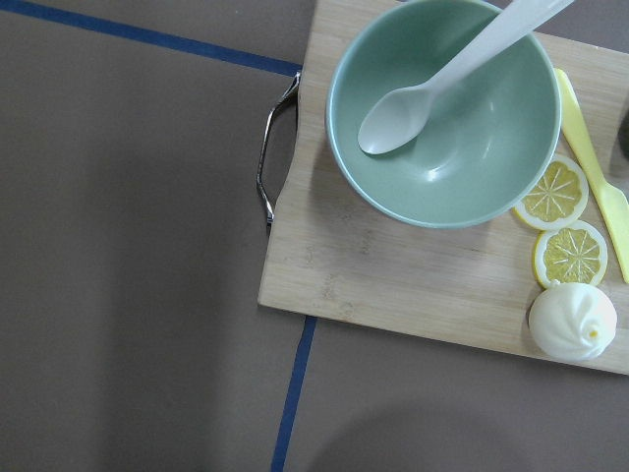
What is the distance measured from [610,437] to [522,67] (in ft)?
1.00

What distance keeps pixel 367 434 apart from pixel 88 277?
247mm

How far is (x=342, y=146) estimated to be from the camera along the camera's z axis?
0.28 meters

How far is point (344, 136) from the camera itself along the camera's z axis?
293 millimetres

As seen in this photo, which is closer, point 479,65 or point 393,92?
point 479,65

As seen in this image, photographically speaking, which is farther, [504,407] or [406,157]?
[504,407]

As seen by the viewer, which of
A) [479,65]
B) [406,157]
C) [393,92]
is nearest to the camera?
[479,65]

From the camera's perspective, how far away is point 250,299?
0.35 m

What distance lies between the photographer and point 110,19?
1.100 ft

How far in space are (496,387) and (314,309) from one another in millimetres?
160

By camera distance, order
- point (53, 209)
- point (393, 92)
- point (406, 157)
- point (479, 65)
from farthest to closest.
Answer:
point (53, 209) → point (406, 157) → point (393, 92) → point (479, 65)

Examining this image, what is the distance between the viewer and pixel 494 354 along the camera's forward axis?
1.180 feet

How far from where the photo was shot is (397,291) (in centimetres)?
34.4

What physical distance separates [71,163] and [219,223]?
0.12m

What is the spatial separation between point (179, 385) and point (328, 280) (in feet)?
0.47

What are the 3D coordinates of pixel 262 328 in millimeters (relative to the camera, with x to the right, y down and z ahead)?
(-41, 73, 351)

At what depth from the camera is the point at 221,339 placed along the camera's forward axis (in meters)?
0.35

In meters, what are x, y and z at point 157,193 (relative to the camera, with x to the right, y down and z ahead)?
(-0.119, -0.031, 0.343)

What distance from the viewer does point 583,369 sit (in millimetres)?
364

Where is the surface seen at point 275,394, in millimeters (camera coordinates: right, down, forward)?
(-31, 125, 355)

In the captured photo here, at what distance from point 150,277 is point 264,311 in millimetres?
90

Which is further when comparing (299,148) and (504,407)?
(504,407)

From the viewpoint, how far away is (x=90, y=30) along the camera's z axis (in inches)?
13.18
